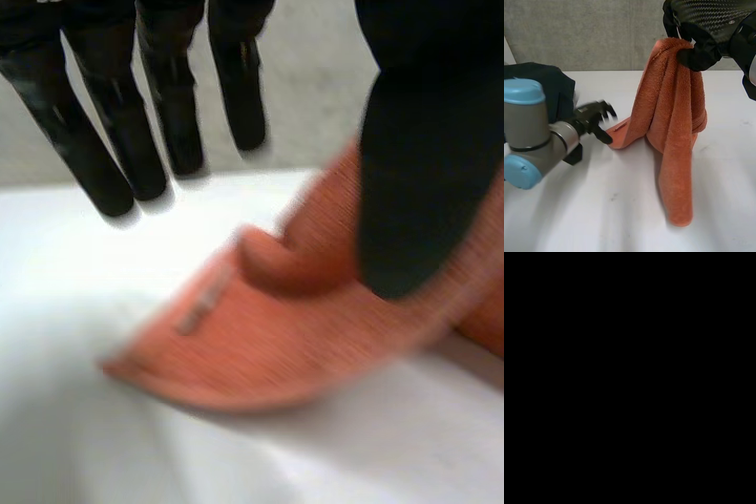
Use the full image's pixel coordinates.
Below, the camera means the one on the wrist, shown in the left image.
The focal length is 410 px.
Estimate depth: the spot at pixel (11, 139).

It's 0.53 m away.

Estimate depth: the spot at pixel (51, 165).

It's 0.57 m away.

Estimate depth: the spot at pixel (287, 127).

It's 0.74 m away.

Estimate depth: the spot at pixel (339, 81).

It's 0.76 m away.

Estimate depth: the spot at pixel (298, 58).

It's 0.70 m away.

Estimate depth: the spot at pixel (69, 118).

It's 0.12 m away.

